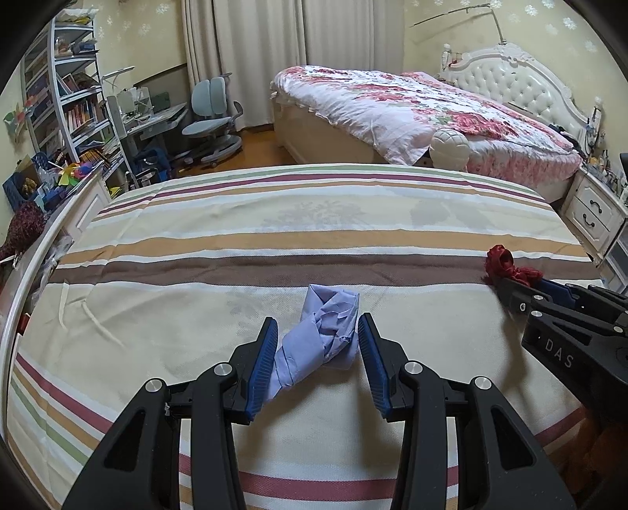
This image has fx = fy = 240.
[request] When you look at this picture and think about how far things are from the camera, which would you say is nearer, the white ball-shaped post at (449, 149) or the crumpled light-blue cloth wad at (323, 334)?
[reply] crumpled light-blue cloth wad
[request] How far does the surface at (489, 268) lie from the point of view of this shot, in m? Number only.
[reply] 0.152
[request] How far is the striped bed sheet at (274, 219) located from the ribbon at (506, 264), in m? Number only.
[reply] 0.203
[request] Need the camera-distance difference: the striped bed sheet at (274, 219) minus the ribbon at (506, 264). Use m. Number only.
[reply] 0.078
[request] The floral quilt at (412, 101) or the surface at (490, 129): which one is farther away from the camera?
[reply] floral quilt at (412, 101)
[request] The surface at (480, 104): how much farther than the surface at (130, 228), in m? Number only.
[reply] 0.852
[request] Which is the closer of the two, the surface at (196, 122) or the surface at (247, 117)?
[reply] surface at (196, 122)
[request] Estimate depth: the surface at (329, 181). Use m. Number only.
[reply] 0.264
